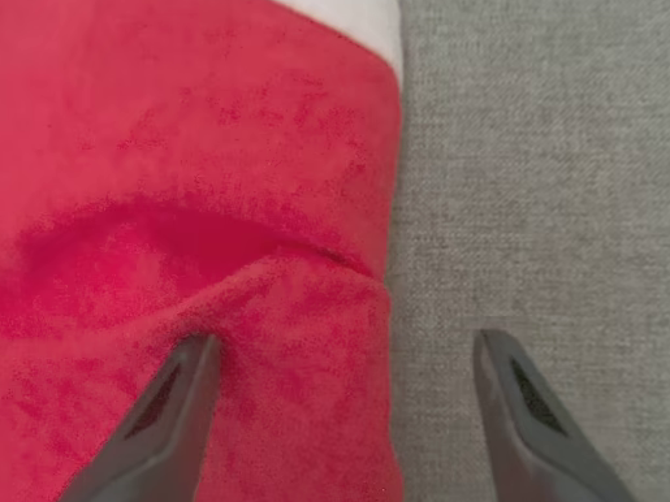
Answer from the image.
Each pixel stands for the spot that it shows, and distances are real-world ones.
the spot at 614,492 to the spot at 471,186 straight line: 3 inches
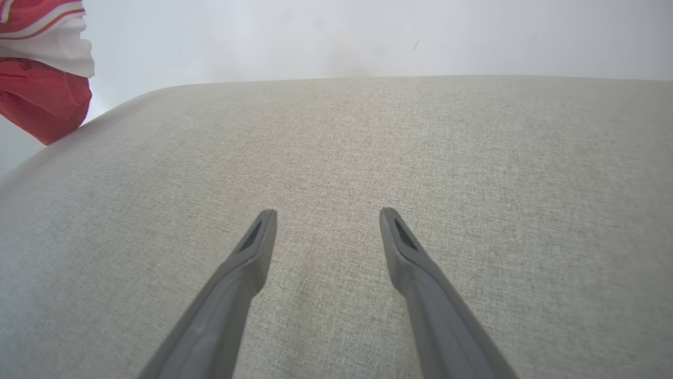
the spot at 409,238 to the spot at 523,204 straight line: 4 inches
